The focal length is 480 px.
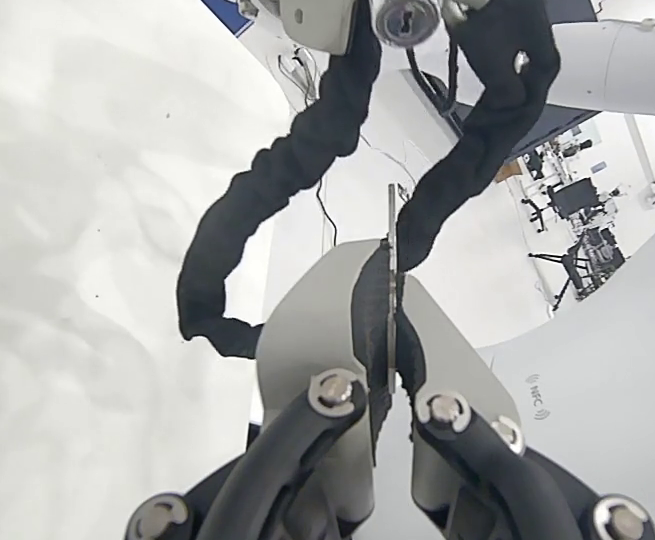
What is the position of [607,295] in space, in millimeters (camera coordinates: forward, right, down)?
(362, 228, 20)

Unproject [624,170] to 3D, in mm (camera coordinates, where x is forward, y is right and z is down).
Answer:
(5329, 3568, -1216)

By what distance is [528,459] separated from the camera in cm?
8.0

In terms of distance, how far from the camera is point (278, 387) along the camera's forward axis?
0.102m

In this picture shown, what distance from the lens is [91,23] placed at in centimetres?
46.7

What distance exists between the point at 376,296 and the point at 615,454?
0.286 m

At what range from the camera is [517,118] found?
0.177 m

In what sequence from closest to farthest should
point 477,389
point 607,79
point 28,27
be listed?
point 477,389
point 28,27
point 607,79

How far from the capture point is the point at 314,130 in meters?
0.212

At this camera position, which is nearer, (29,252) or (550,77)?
(550,77)

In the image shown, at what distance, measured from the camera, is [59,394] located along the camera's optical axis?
29.6 cm

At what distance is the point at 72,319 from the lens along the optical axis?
324 millimetres

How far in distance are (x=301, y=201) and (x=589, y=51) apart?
1493mm

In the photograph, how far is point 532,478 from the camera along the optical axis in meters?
0.074

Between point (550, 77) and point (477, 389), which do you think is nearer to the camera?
point (477, 389)

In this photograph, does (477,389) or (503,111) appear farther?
(503,111)

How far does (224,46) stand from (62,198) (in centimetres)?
38.1

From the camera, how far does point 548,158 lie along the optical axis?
565.6 centimetres

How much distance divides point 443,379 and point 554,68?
132mm

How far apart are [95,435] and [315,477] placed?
0.264 metres

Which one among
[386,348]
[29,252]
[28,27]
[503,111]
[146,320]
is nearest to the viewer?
[386,348]

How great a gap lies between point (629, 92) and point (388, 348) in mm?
474

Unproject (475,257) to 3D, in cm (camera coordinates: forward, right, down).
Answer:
(369.5, 117.0, -10.0)
